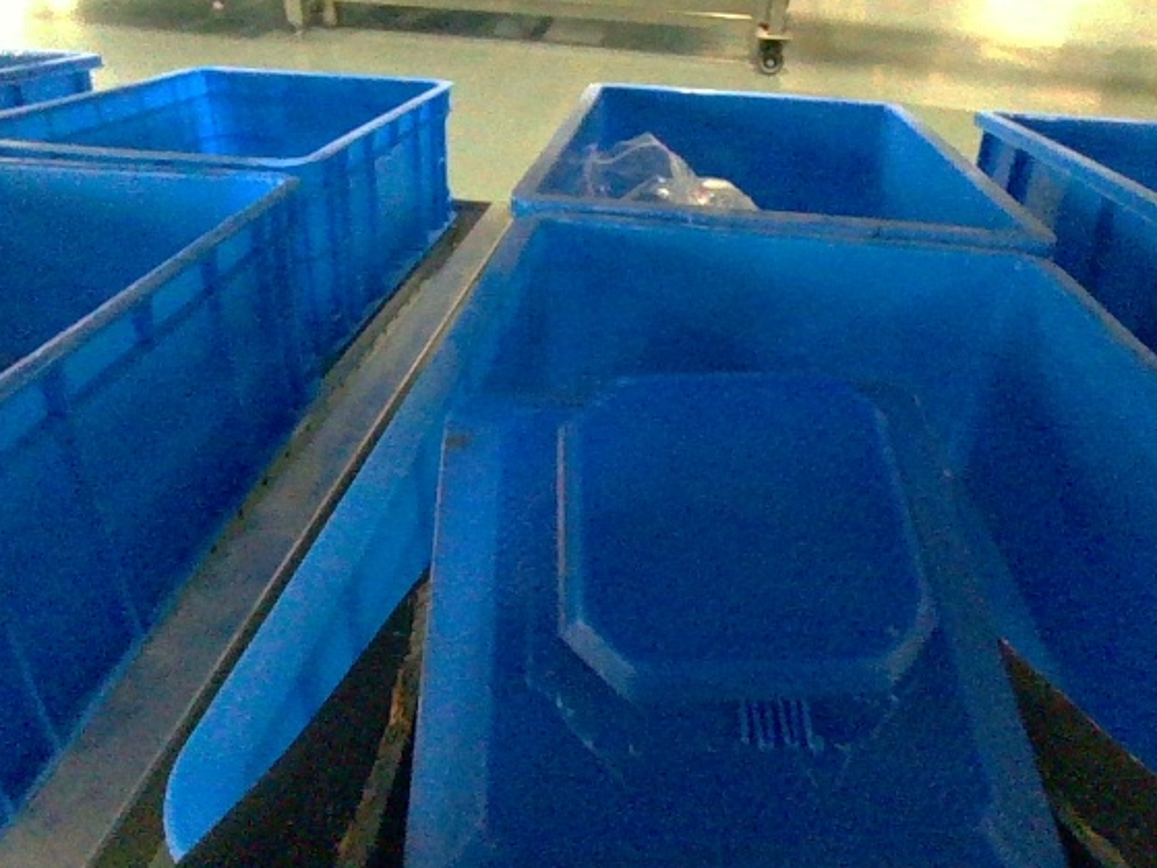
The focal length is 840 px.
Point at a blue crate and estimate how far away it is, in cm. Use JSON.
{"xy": [922, 189], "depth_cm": 75.9}
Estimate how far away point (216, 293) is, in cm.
46.7
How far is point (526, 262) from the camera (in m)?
0.48
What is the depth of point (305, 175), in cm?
60.4
